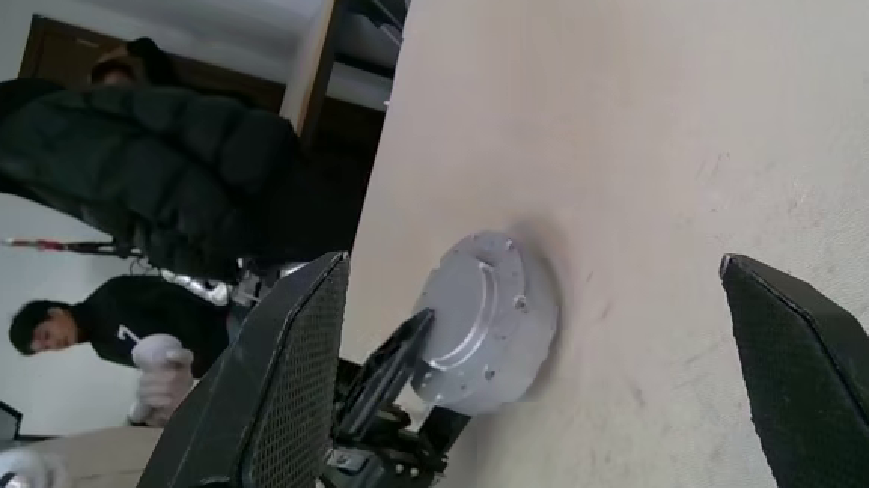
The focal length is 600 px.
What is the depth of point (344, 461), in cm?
27.6
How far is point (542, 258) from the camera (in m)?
0.291
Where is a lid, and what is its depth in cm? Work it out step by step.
Pixel: (481, 312)
Endpoints: (452, 411), (516, 240)
Span in pixels = sqrt((516 - 452)^2 + (411 - 240)^2) = 183 px
True span ≈ 8.5 cm
Distance = focal length * true span / span in pixels = 600 * 8.5 / 183 = 27.9 cm
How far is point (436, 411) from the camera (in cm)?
29.5
